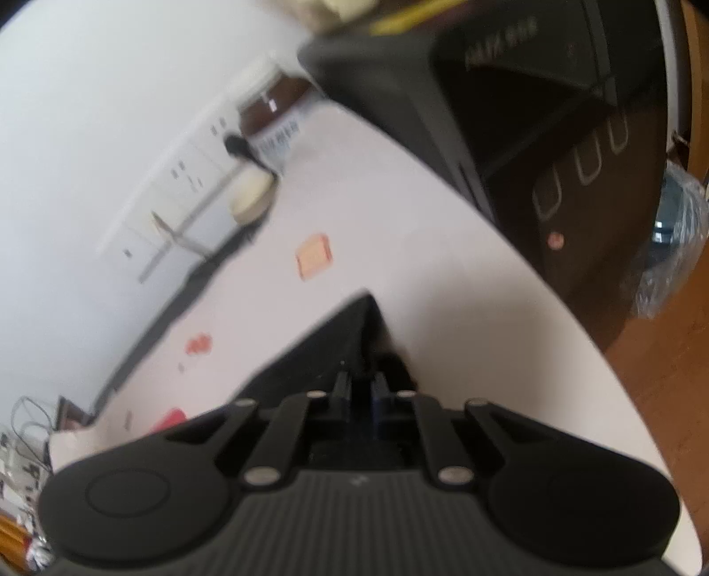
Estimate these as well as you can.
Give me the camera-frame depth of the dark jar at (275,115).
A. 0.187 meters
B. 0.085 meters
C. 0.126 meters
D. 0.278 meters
D
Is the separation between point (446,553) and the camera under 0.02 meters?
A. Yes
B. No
B
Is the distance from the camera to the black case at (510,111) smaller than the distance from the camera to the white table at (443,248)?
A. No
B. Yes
B
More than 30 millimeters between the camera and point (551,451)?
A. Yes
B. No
A
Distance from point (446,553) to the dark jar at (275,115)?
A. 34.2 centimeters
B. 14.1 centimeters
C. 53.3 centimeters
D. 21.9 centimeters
A
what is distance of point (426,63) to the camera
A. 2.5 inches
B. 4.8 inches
B
